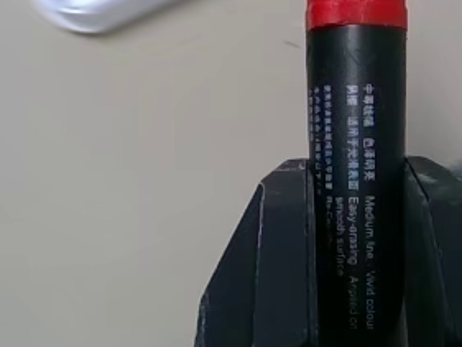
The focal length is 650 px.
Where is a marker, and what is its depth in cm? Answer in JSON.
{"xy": [357, 9], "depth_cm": 11.8}
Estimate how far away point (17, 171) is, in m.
0.213
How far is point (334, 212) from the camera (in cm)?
11.8
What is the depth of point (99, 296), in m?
0.208
